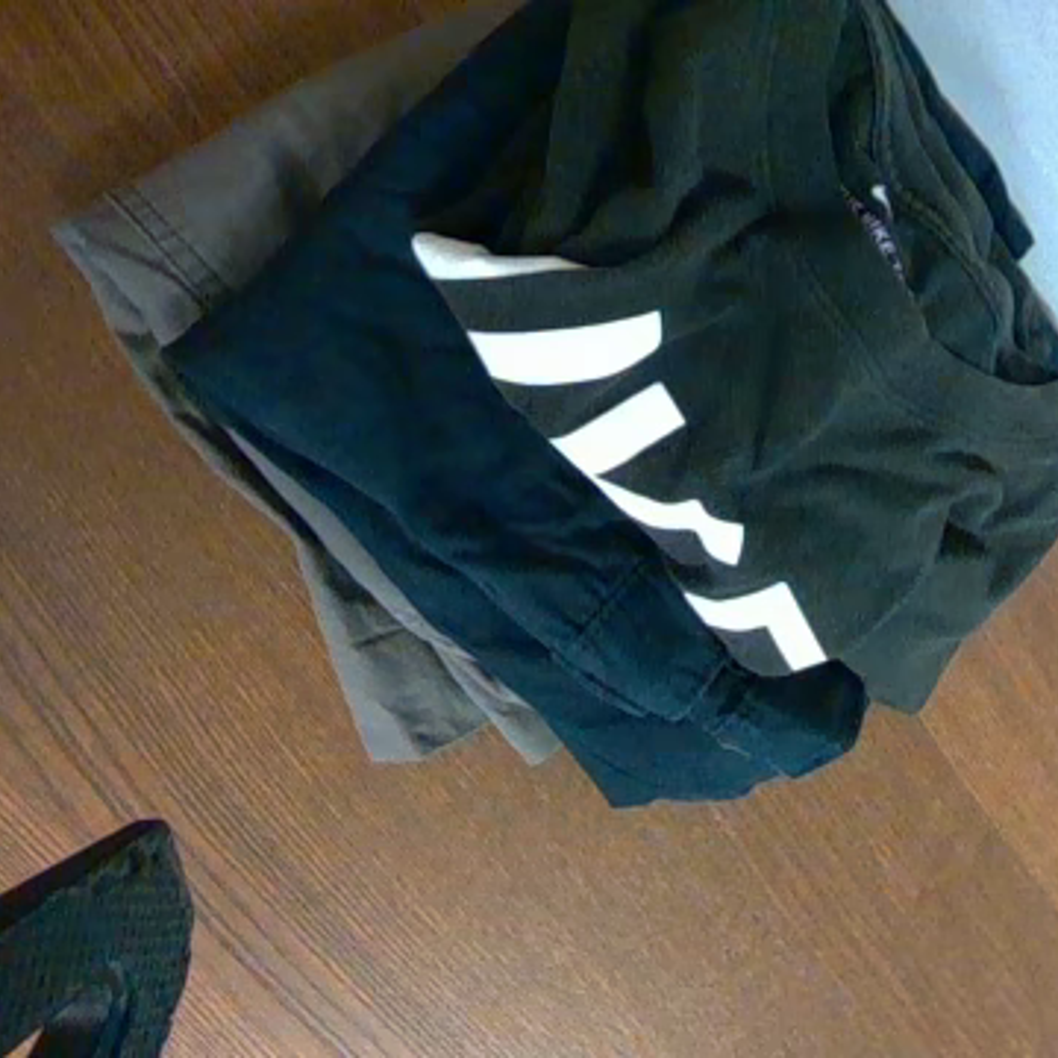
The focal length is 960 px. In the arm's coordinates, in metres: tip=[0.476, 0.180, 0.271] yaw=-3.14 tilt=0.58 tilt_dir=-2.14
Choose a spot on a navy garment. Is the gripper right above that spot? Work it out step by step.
Navy garment: pixel (333, 365)
Where the gripper would land: (408, 642)
Offset right in the image ~ -0.028 m
Offset up in the image ~ 0.086 m
Image right, in the arm's axes = (cos(yaw), sin(yaw)) = (cos(-3.14), sin(-3.14)) = (-1.000, -0.002)
Image up, in the arm's axes = (-sin(yaw), cos(yaw)) = (0.002, -1.000)
Move = offset right * image right + offset up * image up = -0.028 * (-1.000, -0.002) + 0.086 * (0.002, -1.000) = (0.028, -0.086) m
Goal = tip + move = (0.476, 0.180) + (0.028, -0.086) = (0.504, 0.094) m
Distance to move = sqrt(0.028**2 + (-0.086)**2) = 0.090 m
Lined up (within 0.02 m)? 0.090 >= 0.02, so no
